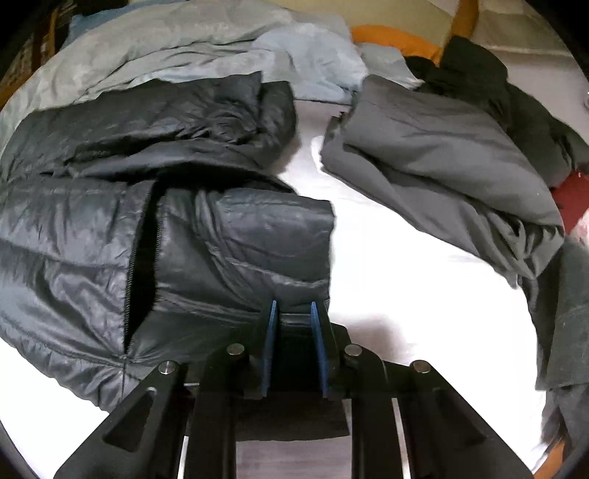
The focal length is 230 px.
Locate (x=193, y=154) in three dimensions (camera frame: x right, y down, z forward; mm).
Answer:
(-56, -51, 108)

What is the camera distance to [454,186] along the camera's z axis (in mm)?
151

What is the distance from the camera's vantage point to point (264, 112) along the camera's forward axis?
17.1 cm

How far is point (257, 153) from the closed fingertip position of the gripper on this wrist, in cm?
11.2

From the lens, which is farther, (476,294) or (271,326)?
(476,294)

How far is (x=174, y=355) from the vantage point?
0.08 metres

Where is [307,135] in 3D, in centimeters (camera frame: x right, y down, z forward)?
(1.6, -13.7, 25.1)

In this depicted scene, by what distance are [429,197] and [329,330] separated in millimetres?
152

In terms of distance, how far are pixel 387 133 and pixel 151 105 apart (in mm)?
225

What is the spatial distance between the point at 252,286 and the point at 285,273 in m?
0.02

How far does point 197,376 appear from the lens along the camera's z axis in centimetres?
6.3

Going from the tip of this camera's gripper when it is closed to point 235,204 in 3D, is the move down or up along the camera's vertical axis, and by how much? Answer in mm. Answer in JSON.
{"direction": "up", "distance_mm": 58}

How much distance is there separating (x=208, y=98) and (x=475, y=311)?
0.30 metres

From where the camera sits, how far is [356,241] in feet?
0.52

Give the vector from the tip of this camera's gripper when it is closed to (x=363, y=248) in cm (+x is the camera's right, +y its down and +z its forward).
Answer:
(4.8, -3.6, 2.6)

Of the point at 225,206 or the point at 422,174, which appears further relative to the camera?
the point at 422,174

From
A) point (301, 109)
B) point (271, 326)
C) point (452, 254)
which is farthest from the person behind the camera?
point (301, 109)

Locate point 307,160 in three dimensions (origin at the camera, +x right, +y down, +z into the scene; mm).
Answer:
(13, -87, 212)

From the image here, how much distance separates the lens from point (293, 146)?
22.7cm

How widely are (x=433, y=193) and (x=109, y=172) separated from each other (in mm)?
245

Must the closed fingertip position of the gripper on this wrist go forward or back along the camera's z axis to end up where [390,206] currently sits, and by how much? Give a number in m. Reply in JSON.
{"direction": "forward", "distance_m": 0.056}

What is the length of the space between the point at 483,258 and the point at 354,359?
0.632 feet

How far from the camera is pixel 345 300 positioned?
0.13 metres

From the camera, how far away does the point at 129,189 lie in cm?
9.7

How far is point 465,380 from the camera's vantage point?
0.317 feet

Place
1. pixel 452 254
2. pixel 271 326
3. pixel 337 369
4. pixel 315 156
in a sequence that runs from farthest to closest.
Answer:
pixel 315 156
pixel 452 254
pixel 271 326
pixel 337 369

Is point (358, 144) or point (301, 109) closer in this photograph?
point (358, 144)
